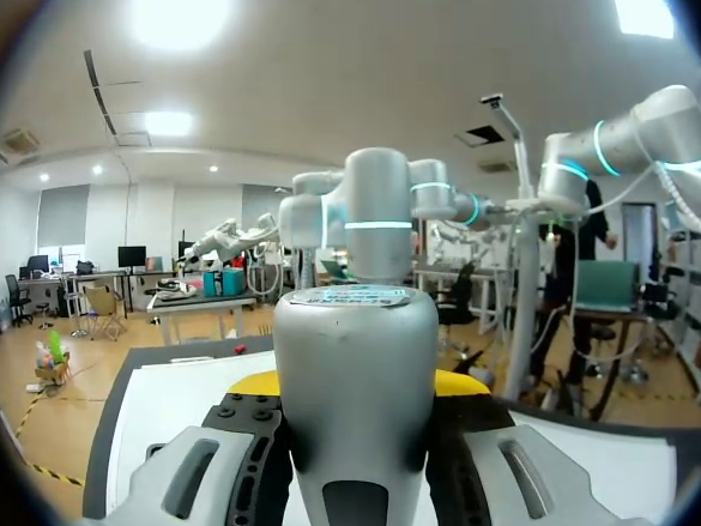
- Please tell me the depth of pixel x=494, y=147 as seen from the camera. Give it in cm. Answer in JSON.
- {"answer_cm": 309}
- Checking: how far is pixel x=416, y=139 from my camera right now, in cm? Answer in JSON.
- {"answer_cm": 324}
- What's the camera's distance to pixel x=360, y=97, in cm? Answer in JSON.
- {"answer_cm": 229}
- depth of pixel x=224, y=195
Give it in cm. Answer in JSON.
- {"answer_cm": 456}
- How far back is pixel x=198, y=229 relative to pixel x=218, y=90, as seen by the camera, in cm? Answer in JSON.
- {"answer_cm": 239}
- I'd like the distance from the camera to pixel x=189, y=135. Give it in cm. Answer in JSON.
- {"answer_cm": 271}
